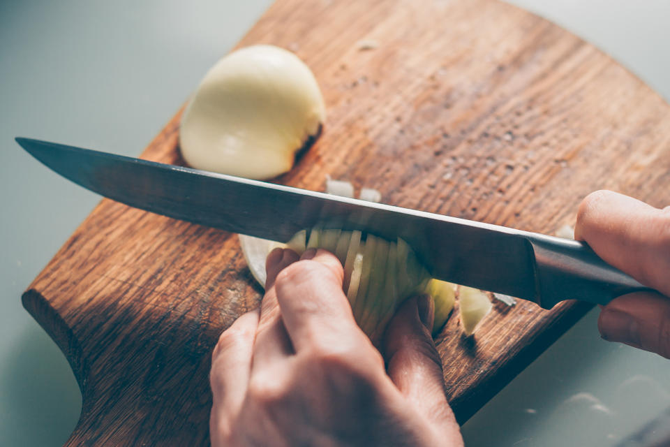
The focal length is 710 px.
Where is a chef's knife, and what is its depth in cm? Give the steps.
Position in the image: (299, 211)
Endpoints: (21, 142), (641, 289)
Apparent size = sqrt((641 - 21)^2 + (289 - 142)^2) = 637 px
Actual size: about 24.5 cm
Distance from the camera = focal length * actual size / apparent size = 710 * 24.5 / 637 = 27.3 cm
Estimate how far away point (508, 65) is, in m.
0.37
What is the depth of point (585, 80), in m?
0.36
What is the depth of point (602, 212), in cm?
25.7
